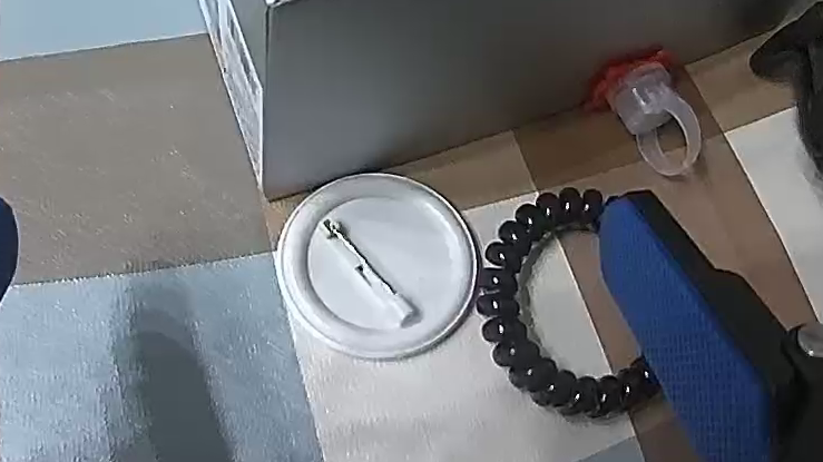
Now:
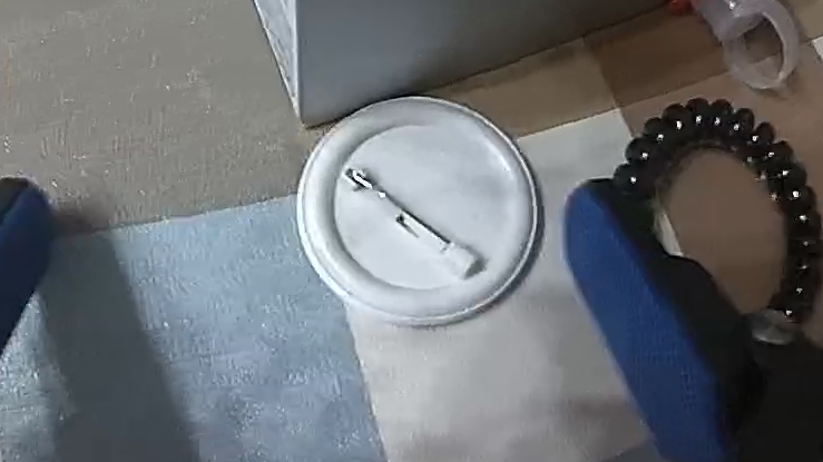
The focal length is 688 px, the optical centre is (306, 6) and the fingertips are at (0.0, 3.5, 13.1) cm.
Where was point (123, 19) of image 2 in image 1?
[115, 101]
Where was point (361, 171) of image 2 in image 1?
[335, 225]
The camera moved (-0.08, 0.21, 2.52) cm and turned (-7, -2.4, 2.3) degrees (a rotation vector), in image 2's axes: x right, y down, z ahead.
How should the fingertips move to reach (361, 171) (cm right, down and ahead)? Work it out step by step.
Same point in image 1: (335, 225)
Lens distortion: too large to triangulate
Depth ≈ 11.9 cm
Right of the camera = (x − centre x) × depth / focal length = (361 − 306) × 11.9 / 688 = 1.0 cm
Down from the camera = (y − centre y) × depth / focal length = (171 − 6) × 11.9 / 688 = 2.9 cm
Offset = (right, down, depth) − fingertips = (1.0, 2.9, 11.9) − (0.0, 3.5, 13.1) = (1.0, -0.6, -1.2) cm
Would the fingertips close on that exact spot? yes
